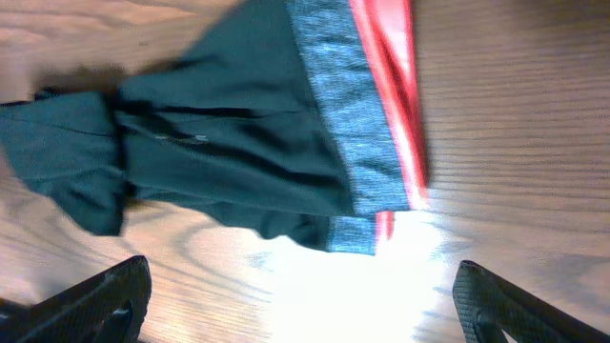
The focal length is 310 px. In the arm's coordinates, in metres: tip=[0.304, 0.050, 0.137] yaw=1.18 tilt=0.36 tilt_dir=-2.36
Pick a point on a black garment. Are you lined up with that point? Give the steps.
Black garment: pixel (214, 138)
Where the gripper would land: (365, 168)
Gap right in the image ≈ -0.120 m
Gap up in the image ≈ 0.015 m
Image right, in the arm's axes = (cos(yaw), sin(yaw)) = (cos(1.18), sin(1.18)) = (0.381, 0.925)
Image up, in the arm's axes = (-sin(yaw), cos(yaw)) = (-0.925, 0.381)
Move = gap right * image right + gap up * image up = -0.120 * (0.381, 0.925) + 0.015 * (-0.925, 0.381) = (-0.060, -0.105) m
Target = tip + move = (0.304, 0.050) + (-0.060, -0.105) = (0.244, -0.055) m
Distance to move = sqrt((-0.060)^2 + (-0.105)^2) = 0.121 m
Lined up (within 0.02 m)? 0.121 >= 0.02, so no
